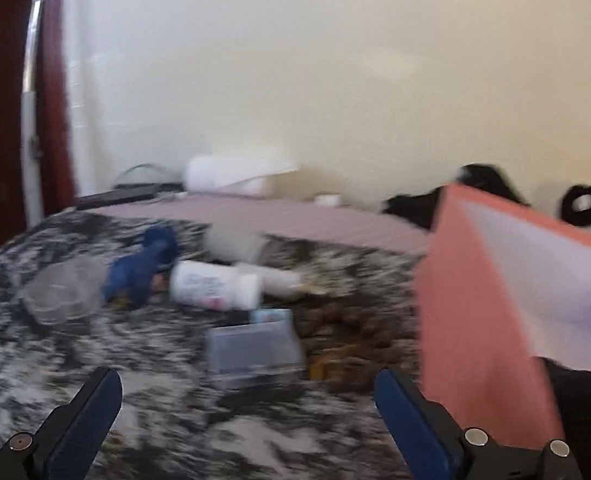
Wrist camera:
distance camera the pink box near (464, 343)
188 mm
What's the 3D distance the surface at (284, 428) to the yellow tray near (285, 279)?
can't see any yellow tray
